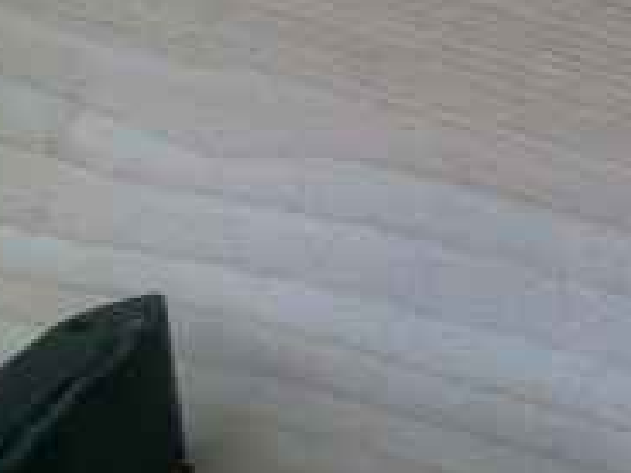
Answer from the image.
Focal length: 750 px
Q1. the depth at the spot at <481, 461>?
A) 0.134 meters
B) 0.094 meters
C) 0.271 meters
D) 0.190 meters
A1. B

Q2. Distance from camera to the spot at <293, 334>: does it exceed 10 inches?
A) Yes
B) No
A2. B

